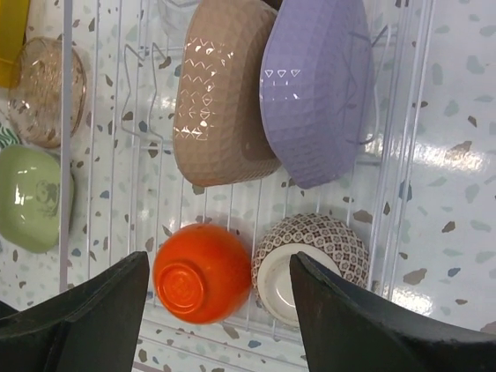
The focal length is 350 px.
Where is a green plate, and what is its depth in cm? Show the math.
Location: (26, 172)
Edges: (25, 147), (25, 249)
Size in pixels = 249 − 147 = 102 px
Actual size ≈ 15.0 cm
Depth = focal length × actual size / size in pixels = 350 × 15.0 / 102 = 51.5 cm
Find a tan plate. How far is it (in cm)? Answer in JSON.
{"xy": [223, 147], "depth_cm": 22.7}
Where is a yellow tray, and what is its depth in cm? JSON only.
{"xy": [5, 17], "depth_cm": 46.6}
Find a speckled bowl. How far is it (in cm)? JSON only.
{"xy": [318, 235], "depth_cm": 29.8}
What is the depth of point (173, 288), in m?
0.34
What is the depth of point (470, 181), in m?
0.30
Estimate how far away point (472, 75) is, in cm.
29.4
